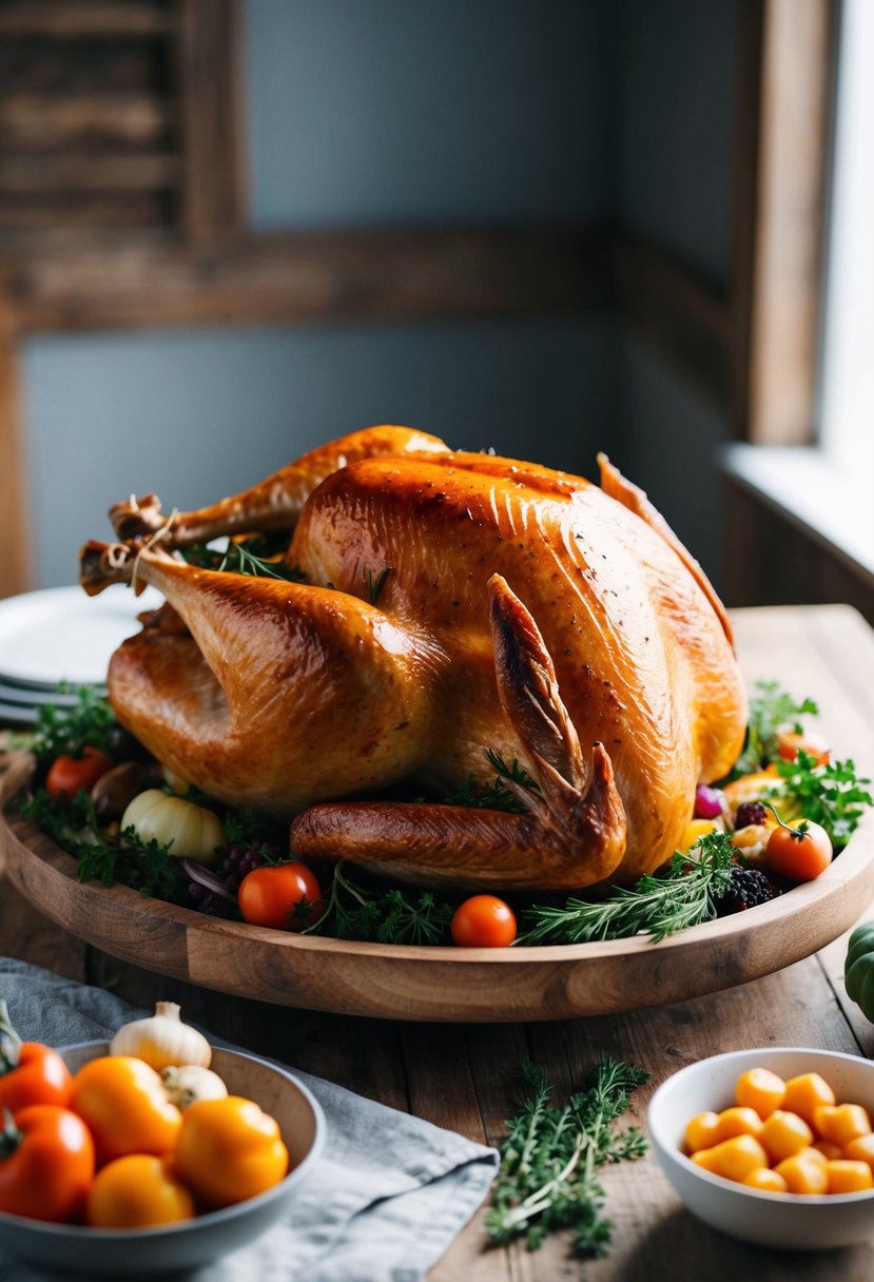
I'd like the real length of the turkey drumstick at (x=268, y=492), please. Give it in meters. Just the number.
0.212
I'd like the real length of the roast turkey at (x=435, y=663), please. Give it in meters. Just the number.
0.378
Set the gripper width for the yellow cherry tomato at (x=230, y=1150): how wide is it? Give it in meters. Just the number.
0.049
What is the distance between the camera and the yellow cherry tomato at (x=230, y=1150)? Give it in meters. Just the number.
0.977
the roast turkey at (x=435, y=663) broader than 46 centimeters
Nope
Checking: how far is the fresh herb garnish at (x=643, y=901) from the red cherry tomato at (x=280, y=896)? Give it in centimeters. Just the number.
19.2
